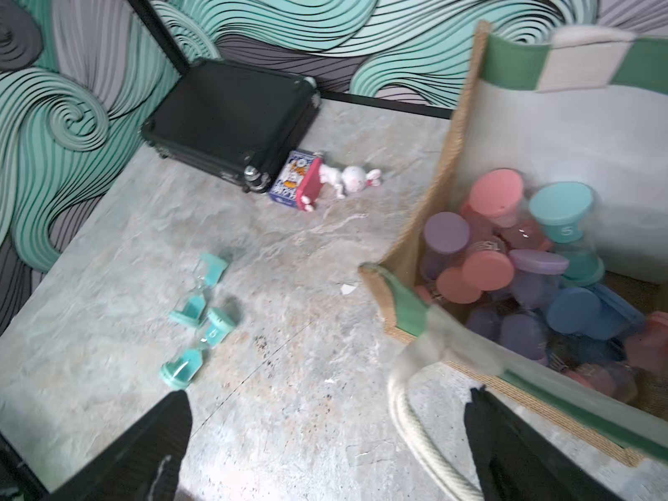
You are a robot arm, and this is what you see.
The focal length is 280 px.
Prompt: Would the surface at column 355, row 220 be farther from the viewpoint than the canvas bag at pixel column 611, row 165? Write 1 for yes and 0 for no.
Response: 1

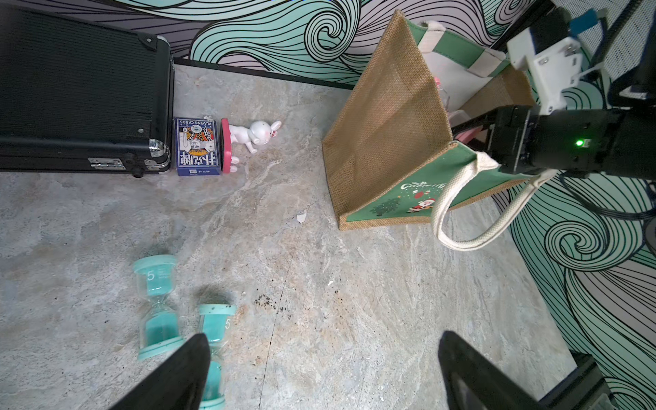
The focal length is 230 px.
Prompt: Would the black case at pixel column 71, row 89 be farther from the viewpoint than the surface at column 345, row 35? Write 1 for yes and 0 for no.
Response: 0

